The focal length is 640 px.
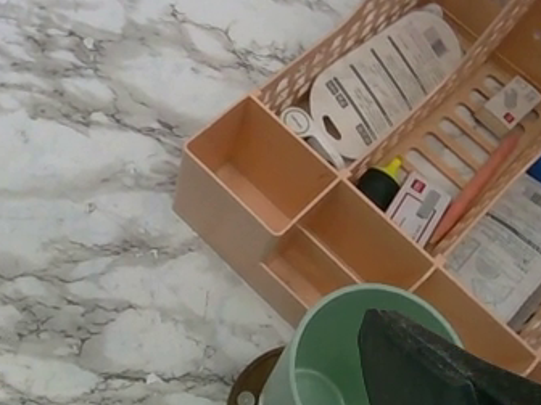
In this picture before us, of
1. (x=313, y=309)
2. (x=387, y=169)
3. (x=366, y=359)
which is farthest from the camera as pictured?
(x=387, y=169)

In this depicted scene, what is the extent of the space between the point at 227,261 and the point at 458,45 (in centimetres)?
28.8

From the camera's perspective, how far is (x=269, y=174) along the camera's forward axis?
46.2cm

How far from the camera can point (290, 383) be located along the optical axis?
0.277m

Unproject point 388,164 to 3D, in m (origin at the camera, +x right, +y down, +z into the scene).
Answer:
(0.091, -0.029, 0.513)

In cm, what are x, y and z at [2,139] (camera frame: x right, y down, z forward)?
(-20.2, -4.8, 46.3)

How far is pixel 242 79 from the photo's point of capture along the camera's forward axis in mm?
538

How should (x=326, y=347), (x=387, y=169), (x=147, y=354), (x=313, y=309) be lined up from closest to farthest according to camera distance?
1. (x=313, y=309)
2. (x=326, y=347)
3. (x=147, y=354)
4. (x=387, y=169)

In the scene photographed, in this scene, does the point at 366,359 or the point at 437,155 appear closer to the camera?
the point at 366,359

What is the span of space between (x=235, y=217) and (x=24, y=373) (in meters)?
0.171

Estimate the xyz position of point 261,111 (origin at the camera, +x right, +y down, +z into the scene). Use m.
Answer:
(-0.007, -0.059, 0.424)

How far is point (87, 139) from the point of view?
48.0 cm

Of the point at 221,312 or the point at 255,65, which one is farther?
the point at 255,65

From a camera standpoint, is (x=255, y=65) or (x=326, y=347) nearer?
(x=326, y=347)

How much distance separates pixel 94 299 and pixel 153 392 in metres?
0.076

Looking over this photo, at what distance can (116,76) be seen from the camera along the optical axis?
0.511 metres

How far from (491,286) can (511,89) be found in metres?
0.187

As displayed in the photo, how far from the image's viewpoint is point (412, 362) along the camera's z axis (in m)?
0.116

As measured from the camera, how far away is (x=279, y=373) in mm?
308

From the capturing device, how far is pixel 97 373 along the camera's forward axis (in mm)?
404

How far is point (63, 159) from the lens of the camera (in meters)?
0.467

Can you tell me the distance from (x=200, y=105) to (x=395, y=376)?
0.416 meters

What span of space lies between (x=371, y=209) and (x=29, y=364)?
0.794ft
